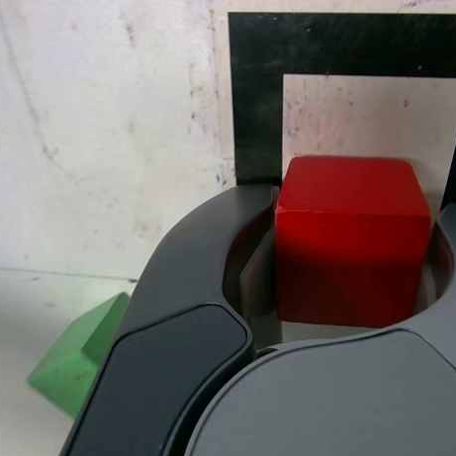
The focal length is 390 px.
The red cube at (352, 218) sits 3.8 in from the camera.
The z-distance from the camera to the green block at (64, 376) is 6.4 in.
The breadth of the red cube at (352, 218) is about 1.5 in.
